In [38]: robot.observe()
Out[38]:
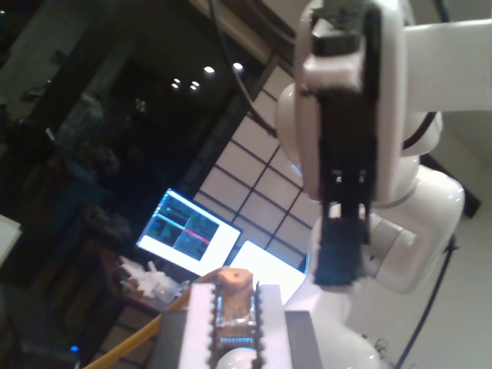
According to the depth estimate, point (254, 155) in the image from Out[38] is 2.51 m from the camera.
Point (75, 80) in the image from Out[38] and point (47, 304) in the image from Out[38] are 1.11 m apart.
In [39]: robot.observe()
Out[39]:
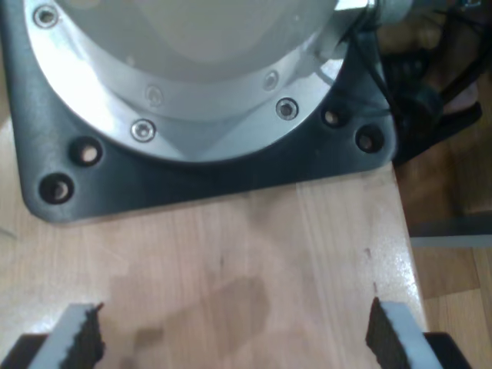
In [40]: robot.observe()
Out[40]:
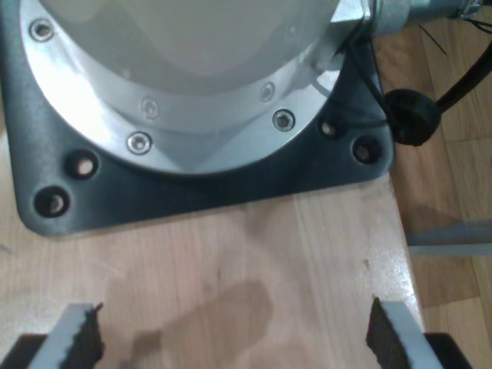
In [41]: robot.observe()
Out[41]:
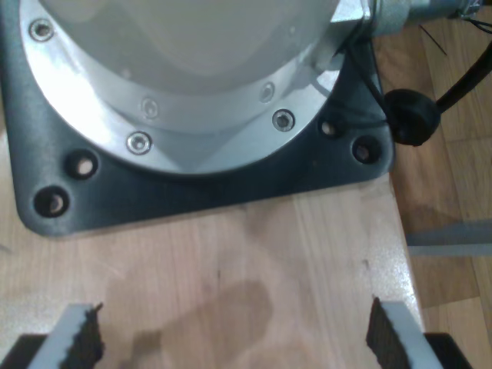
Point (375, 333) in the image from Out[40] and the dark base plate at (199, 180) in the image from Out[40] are 0.08 m apart.
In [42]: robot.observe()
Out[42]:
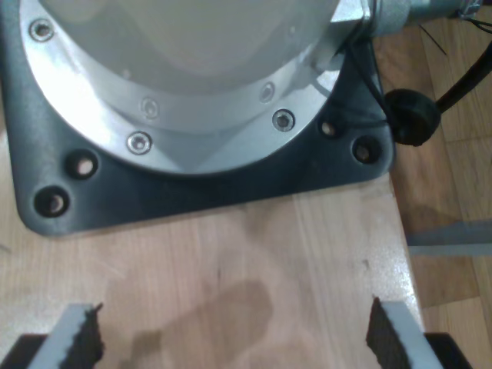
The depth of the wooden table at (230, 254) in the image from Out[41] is 0.19 m.
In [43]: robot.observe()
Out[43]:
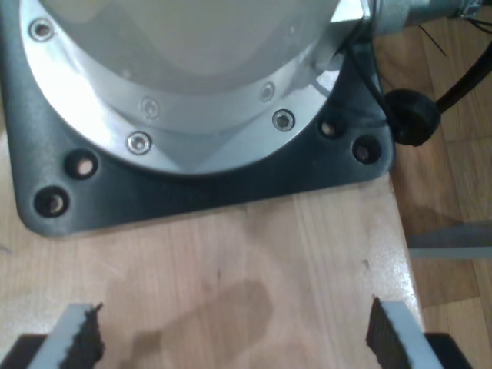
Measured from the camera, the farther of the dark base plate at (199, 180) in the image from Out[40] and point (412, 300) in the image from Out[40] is point (412, 300) in the image from Out[40].
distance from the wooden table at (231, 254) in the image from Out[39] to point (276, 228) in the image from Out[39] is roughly 0.02 m
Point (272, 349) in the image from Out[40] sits 0.18 m from the camera.
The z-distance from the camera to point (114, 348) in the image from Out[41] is 0.18 m.
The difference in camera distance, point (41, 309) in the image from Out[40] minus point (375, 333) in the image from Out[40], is 0.05 m.
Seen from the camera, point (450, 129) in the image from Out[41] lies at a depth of 1.01 m.
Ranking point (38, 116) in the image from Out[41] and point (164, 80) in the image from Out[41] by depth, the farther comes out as point (38, 116) in the image from Out[41].
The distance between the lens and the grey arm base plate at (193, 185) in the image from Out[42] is 0.17 m.
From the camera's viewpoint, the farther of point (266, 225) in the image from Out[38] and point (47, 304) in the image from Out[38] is point (266, 225) in the image from Out[38].
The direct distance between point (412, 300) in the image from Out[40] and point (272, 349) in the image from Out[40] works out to 0.06 m.
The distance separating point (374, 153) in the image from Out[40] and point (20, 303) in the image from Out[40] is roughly 0.15 m.
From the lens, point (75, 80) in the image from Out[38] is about 2.39 m away.
